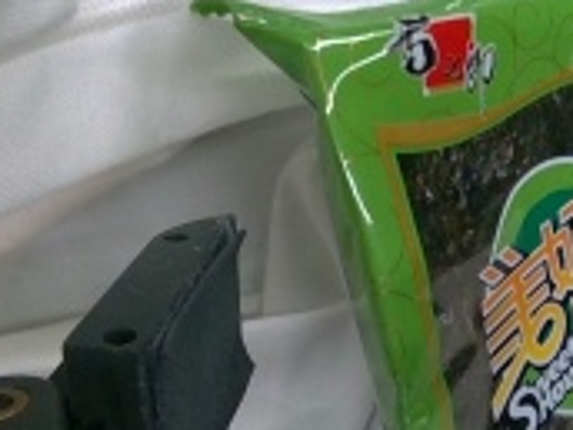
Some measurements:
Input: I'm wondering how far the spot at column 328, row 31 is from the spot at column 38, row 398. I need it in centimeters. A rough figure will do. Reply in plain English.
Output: ~7 cm
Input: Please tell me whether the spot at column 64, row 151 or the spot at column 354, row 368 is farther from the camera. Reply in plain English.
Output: The spot at column 354, row 368 is further away.
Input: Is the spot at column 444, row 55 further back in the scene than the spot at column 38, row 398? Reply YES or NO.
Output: YES.
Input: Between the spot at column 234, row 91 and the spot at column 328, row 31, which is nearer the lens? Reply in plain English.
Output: Closer: the spot at column 328, row 31
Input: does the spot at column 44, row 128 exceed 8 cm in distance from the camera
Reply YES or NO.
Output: YES.
